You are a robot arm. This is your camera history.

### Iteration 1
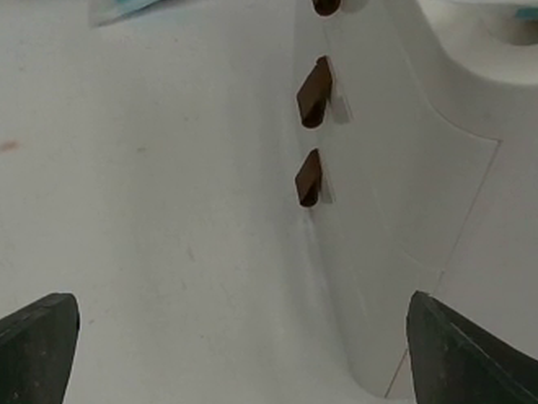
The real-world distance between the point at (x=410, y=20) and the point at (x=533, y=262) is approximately 11.4 centimetres.

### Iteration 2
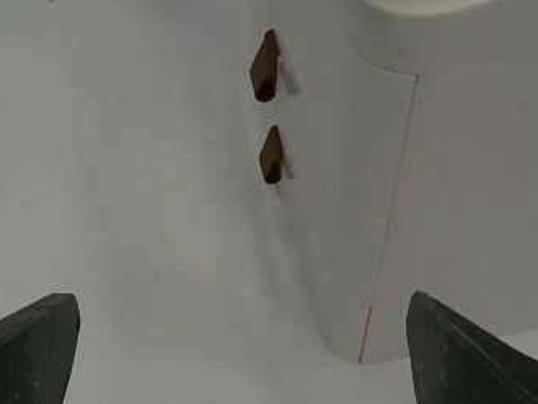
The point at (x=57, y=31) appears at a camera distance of 57.9 centimetres.
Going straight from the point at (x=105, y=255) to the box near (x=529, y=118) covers 29.9 centimetres.
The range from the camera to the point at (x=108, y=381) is 37.9 centimetres.
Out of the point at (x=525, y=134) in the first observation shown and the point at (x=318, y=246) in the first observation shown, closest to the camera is the point at (x=525, y=134) in the first observation shown.
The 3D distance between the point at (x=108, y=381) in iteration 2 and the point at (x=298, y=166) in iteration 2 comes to 17.3 centimetres.
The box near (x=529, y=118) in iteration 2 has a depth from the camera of 22.4 centimetres.
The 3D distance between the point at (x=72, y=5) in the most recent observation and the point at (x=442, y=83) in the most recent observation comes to 48.6 centimetres.
